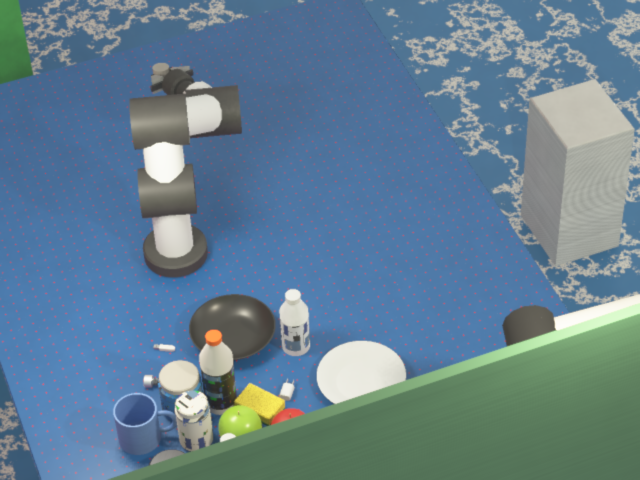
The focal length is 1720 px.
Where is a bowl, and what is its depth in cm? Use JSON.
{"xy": [235, 324], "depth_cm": 353.9}
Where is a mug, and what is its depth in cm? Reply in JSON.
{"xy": [139, 423], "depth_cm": 336.8}
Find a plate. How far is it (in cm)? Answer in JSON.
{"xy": [358, 370], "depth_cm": 344.4}
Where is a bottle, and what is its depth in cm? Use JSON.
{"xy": [217, 374], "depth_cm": 329.2}
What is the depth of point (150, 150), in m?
3.479
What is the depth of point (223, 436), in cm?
318.2
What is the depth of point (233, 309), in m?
3.556
